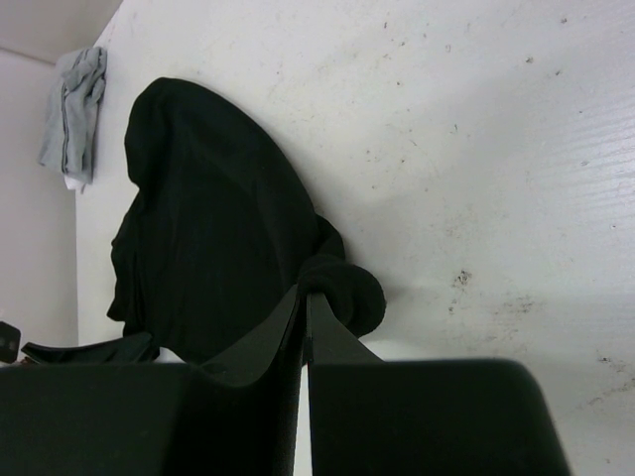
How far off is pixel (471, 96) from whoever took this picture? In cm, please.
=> around 20 centimeters
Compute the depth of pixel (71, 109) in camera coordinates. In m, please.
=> around 0.60 meters
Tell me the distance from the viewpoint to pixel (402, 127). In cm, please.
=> around 23 centimeters
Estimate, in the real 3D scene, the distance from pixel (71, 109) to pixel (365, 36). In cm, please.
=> around 55 centimeters
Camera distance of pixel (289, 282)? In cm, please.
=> around 26 centimeters
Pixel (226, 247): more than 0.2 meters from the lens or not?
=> yes
